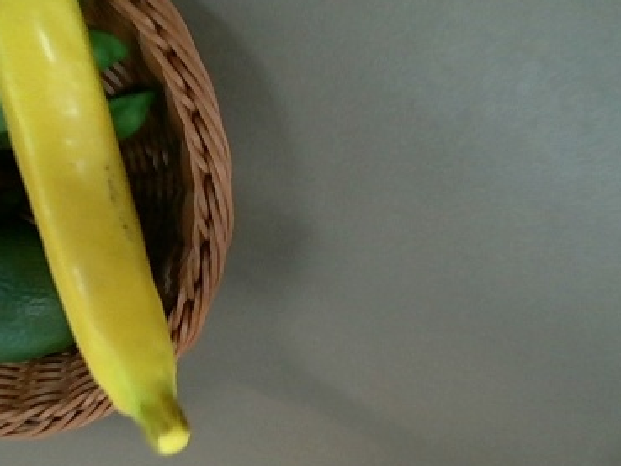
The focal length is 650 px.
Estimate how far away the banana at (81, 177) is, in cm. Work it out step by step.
Physical size ≈ 3.6 cm
Opposite edges: (27, 193), (124, 165)
Size in pixels = √((124 − 27)² + (193 − 165)²) = 101 px
Depth = focal length × physical size ÷ size in pixels = 650 × 3.6 ÷ 101 = 23.2 cm
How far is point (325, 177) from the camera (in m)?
0.317
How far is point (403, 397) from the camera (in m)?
0.359
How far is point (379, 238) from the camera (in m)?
0.326
